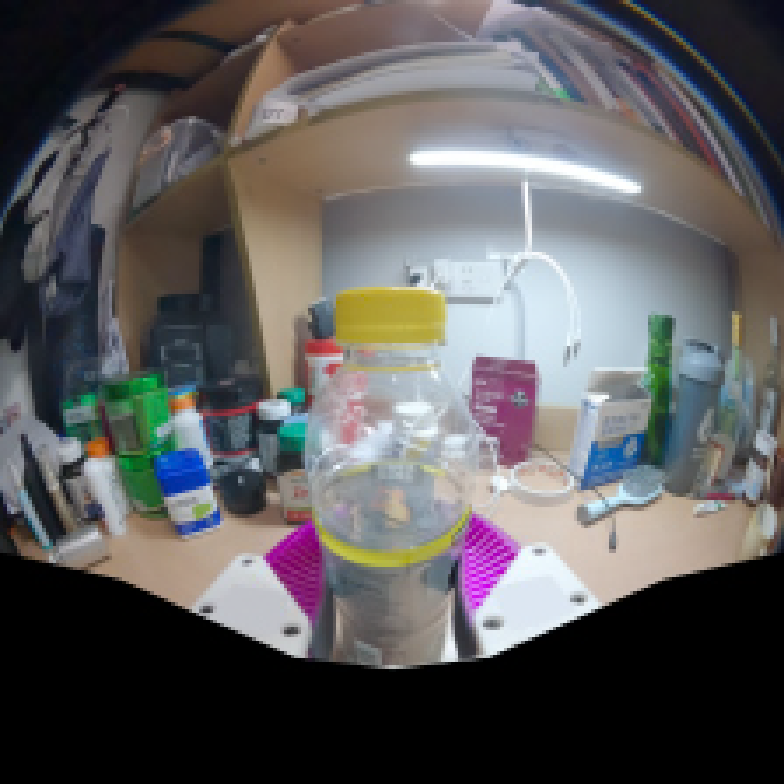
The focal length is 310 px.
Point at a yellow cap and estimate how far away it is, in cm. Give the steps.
Pixel: (362, 313)
Opposite edges: (337, 315), (442, 315)
Apparent size = 442 - 337 = 105 px
True size ≈ 2.9 cm
Distance = focal length * true size / apparent size = 310 * 2.9 / 105 = 8.6 cm
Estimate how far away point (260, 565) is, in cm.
8.5
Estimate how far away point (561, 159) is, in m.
0.251
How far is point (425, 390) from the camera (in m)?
0.084
